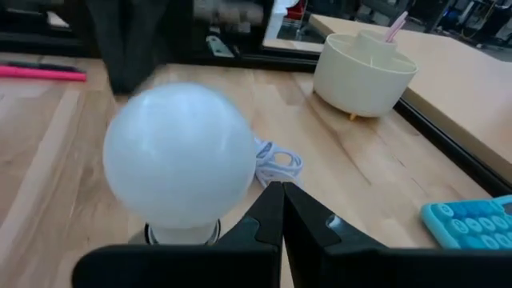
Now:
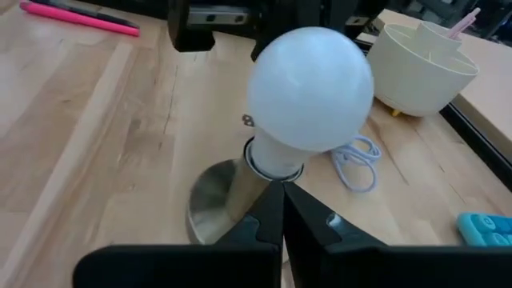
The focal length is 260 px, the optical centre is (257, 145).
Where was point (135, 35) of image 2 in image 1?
[82, 80]
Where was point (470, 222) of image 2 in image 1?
[431, 212]
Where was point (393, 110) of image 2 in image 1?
[349, 114]
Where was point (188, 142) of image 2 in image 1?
hidden
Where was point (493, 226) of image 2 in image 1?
[451, 213]
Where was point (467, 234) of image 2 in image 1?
[430, 225]
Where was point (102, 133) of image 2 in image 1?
[51, 188]
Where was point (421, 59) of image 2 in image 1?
[363, 65]
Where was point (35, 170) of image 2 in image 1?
out of view
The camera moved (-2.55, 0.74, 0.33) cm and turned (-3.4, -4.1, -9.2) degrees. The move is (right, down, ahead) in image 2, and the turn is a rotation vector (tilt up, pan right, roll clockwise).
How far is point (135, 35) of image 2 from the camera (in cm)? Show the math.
In image 1: (82, 80)
Lens distortion: small
With the camera's turn undone = (82, 80) rotated by (3.4, 4.1, 9.2) degrees = (118, 41)
Parallax in x = 118 - 135 = -17 px
Pixels from centre = 118 - 257 = -139 px
Depth = (focal length · move right - pixels from centre · move ahead) / parallax = (260 · (-2.55) - (-139) · 0.33) / (-17) = (-663 - (-45.87)) / (-17) = -617.13 / (-17) = 36.3 cm
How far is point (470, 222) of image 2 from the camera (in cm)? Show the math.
In image 1: (431, 212)
Lens distortion: small
With the camera's turn undone = (431, 212) rotated by (3.4, 4.1, 9.2) degrees = (443, 228)
Parallax in x = 443 - 470 = -27 px
Pixels from centre = 443 - 257 = 186 px
Depth = (focal length · move right - pixels from centre · move ahead) / parallax = (260 · (-2.55) - 186 · 0.33) / (-27) = (-663 - 61.38) / (-27) = -724.38 / (-27) = 26.8 cm
